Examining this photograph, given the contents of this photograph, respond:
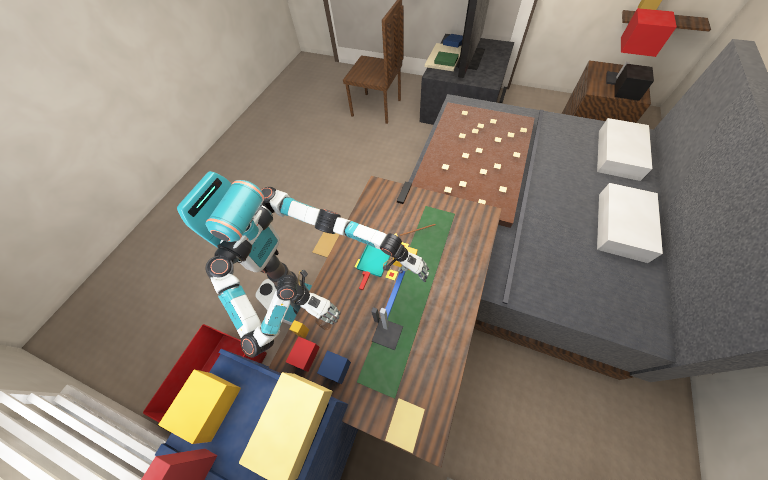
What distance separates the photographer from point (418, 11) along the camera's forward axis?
11.339 feet

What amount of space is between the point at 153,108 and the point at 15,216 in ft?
4.51

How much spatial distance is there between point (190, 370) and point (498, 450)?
2.19 metres

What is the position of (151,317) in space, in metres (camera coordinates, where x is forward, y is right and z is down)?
(2.508, -1.964, 0.655)

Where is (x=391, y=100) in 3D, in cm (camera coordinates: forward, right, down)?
(383.2, 9.7, -180.1)

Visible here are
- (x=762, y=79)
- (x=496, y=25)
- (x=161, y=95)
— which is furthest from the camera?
(x=496, y=25)

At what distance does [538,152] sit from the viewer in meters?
2.47

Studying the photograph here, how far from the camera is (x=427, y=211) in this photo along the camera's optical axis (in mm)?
1952

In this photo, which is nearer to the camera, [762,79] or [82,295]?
[762,79]

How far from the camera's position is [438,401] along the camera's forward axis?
1.40 metres

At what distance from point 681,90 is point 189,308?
5.33 m

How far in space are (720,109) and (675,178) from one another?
449 mm

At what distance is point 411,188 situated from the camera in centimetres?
207.4

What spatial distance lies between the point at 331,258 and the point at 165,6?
2933 millimetres

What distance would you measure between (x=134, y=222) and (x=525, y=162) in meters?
3.72

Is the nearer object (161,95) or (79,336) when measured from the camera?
(79,336)

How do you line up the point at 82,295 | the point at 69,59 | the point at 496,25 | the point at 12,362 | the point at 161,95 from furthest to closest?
the point at 496,25 → the point at 161,95 → the point at 82,295 → the point at 69,59 → the point at 12,362

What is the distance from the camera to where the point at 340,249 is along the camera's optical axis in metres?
1.86

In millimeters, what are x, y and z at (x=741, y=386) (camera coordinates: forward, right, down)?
(1716, 2066, 847)

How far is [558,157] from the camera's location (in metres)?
2.43

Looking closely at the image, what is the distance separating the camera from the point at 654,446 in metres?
1.87

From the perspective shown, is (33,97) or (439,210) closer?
(439,210)

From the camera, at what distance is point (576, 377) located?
6.872ft
